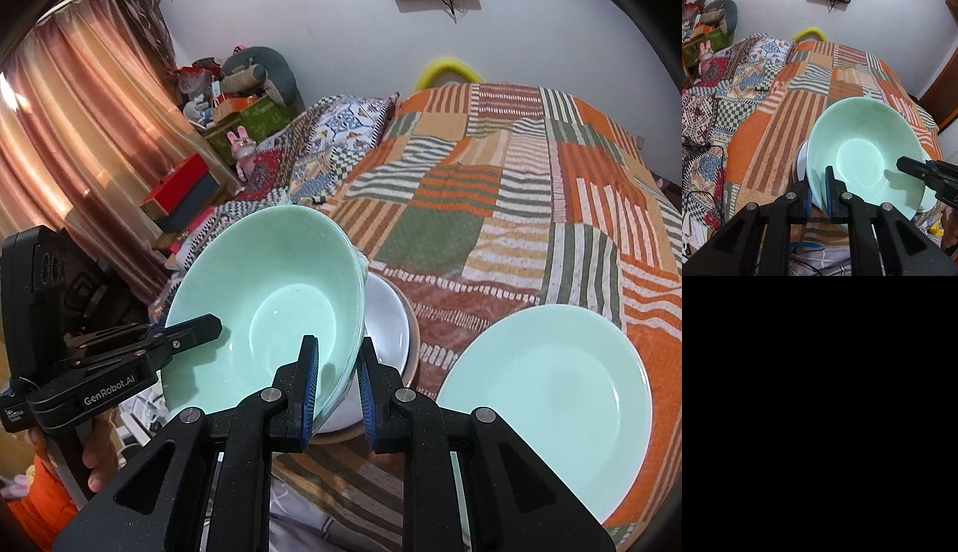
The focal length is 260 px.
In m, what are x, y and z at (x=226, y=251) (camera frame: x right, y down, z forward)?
(-0.076, -0.022, 0.174)

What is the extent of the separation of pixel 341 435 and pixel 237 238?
153 millimetres

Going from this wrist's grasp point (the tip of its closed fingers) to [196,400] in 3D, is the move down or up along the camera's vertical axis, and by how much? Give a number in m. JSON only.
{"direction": "down", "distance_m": 0.041}

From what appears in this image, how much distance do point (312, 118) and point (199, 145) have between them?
100.3 cm

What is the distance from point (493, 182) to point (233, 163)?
1.585 m

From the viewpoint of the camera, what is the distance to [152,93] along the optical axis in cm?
100.8

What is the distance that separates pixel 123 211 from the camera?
108.3 cm

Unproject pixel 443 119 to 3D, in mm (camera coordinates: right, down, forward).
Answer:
(266, -395, 507)

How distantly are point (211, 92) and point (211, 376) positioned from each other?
1.798m

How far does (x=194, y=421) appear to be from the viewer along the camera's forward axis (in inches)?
2.45

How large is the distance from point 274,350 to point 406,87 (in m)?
1.537

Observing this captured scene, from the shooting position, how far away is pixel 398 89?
3.780 ft

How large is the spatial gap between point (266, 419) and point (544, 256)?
26.3 centimetres

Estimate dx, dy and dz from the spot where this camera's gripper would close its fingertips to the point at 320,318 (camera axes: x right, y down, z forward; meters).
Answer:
(-0.009, -0.014, 0.028)

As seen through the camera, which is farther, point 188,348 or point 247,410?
point 188,348

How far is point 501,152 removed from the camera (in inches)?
13.05

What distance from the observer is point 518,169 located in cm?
29.0

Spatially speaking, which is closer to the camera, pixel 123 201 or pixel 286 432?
pixel 286 432

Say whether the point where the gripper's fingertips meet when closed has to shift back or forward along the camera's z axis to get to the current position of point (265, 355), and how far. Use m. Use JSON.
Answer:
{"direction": "forward", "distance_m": 0.036}

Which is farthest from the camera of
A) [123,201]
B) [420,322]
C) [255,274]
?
[123,201]

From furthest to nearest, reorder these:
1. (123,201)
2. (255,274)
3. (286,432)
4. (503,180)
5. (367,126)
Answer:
1. (123,201)
2. (367,126)
3. (503,180)
4. (255,274)
5. (286,432)

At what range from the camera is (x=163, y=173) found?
48.86 inches

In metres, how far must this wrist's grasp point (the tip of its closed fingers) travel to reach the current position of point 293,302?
0.056

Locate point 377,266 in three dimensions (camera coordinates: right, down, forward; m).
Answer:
(0.049, -0.019, 0.298)

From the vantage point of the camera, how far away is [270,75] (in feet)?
3.767

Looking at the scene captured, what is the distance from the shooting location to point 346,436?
0.155m

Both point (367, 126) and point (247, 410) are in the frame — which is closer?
point (247, 410)
